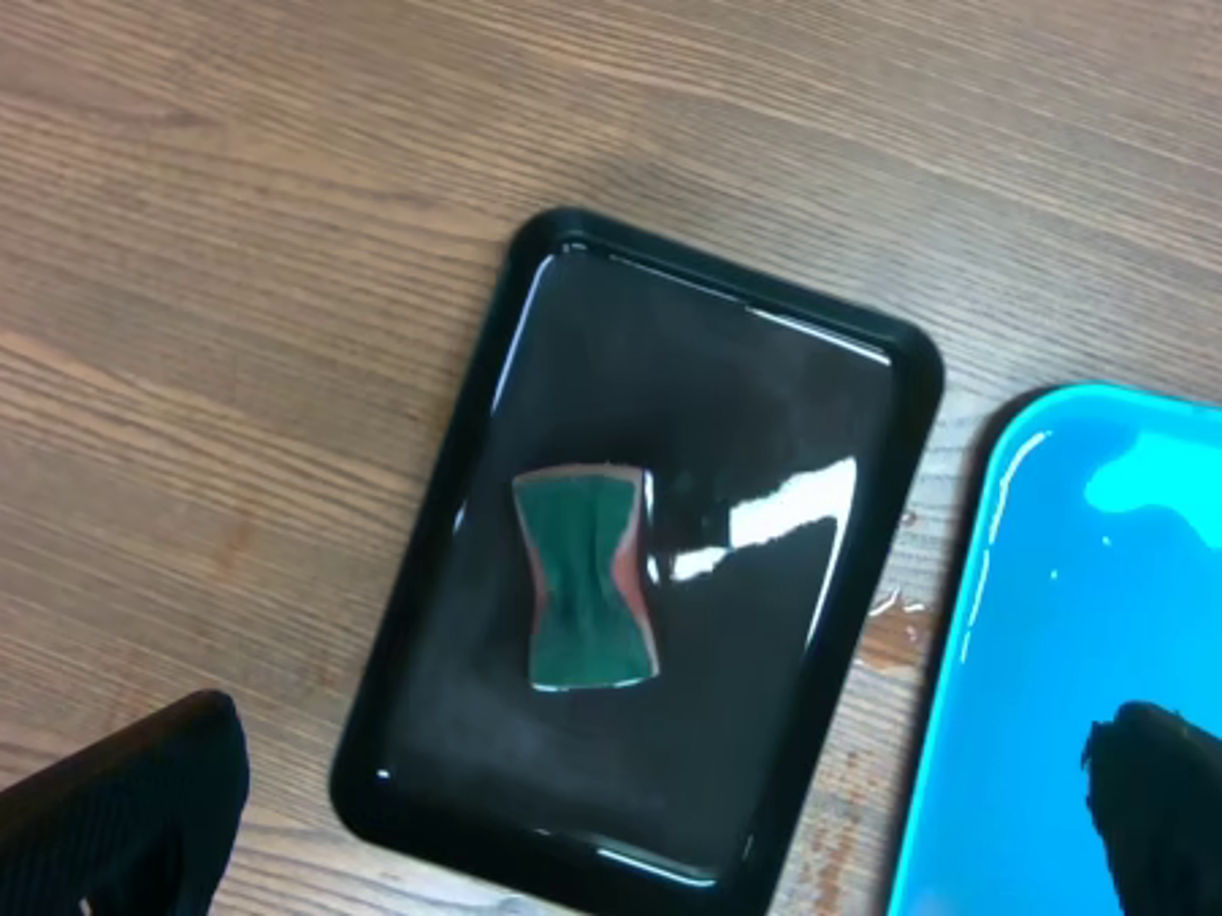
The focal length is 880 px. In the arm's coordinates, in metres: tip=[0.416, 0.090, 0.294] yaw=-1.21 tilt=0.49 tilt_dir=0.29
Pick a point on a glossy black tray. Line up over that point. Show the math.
Glossy black tray: pixel (751, 649)
Where the gripper would land: (643, 525)
Offset right in the image ≈ 0.049 m
Offset up in the image ≈ -0.055 m
Image right, in the arm's axes = (cos(yaw), sin(yaw)) = (cos(-1.21), sin(-1.21)) = (0.353, -0.936)
Image up, in the arm's axes = (-sin(yaw), cos(yaw)) = (0.936, 0.353)
Move = offset right × image right + offset up × image up = 0.049 × (0.353, -0.936) + (-0.055) × (0.936, 0.353) = (-0.034, -0.065) m
Target = tip + move = (0.416, 0.090) + (-0.034, -0.065) = (0.382, 0.025) m
Length of the move = √((-0.034)² + (-0.065)²) = 0.073 m
Already lined up (within 0.02 m)? 0.073 ≥ 0.02, so no
